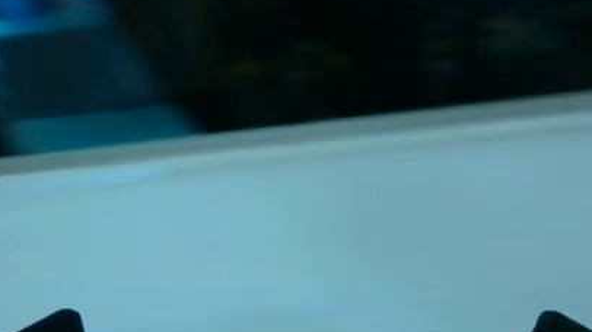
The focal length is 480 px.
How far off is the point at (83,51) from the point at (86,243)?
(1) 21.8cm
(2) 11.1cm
1
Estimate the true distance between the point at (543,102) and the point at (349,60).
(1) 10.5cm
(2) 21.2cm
2
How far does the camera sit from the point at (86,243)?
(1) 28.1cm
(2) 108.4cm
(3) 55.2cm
3
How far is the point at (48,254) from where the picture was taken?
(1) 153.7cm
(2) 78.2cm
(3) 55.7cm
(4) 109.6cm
3
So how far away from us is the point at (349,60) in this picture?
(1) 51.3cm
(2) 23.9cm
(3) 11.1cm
1
